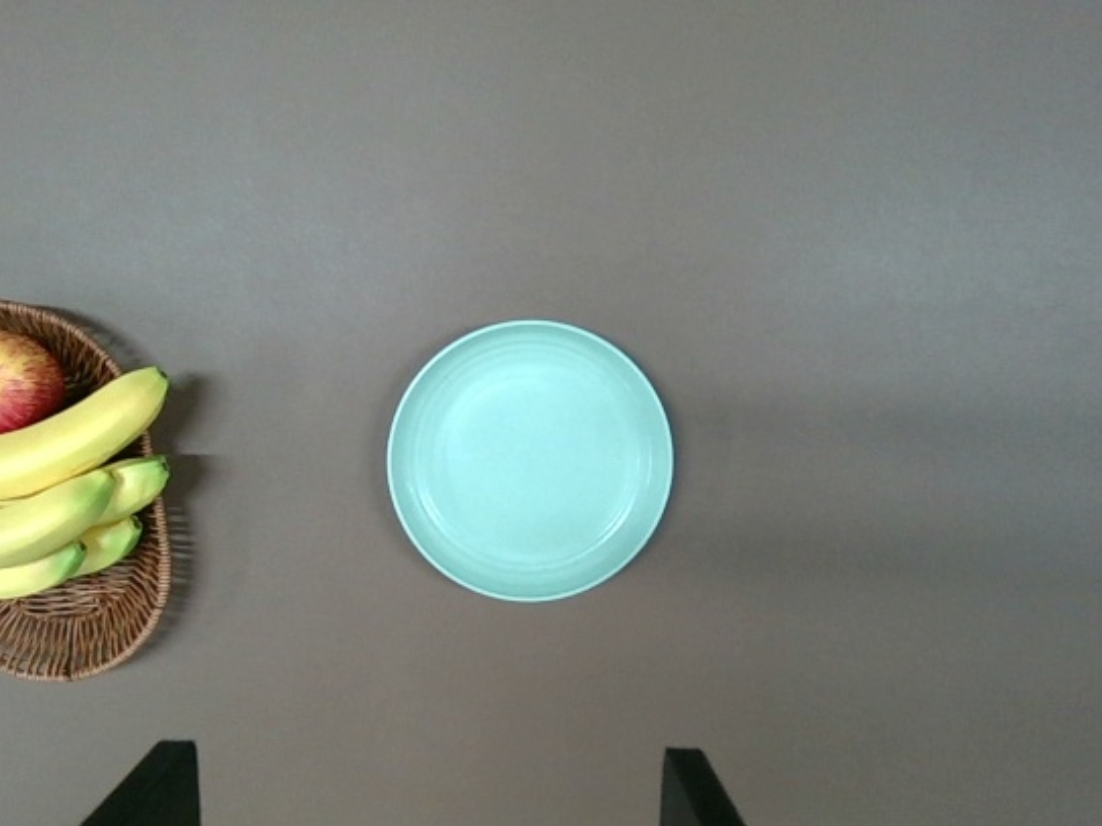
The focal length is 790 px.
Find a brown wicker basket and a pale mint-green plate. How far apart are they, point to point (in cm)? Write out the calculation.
Brown wicker basket: at (47, 617), depth ≈ 60.0 cm
Pale mint-green plate: at (530, 459), depth ≈ 56.9 cm
Offset across the image ≈ 38.8 cm
Depth offset = 60.0 - 56.9 = 3.1 cm
Total distance = √(offset across the image² + depth offset²) = √(38.8² + 3.1²) = 38.9 cm
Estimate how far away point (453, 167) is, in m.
0.532
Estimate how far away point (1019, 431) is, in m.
0.555
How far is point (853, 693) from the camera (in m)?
0.601
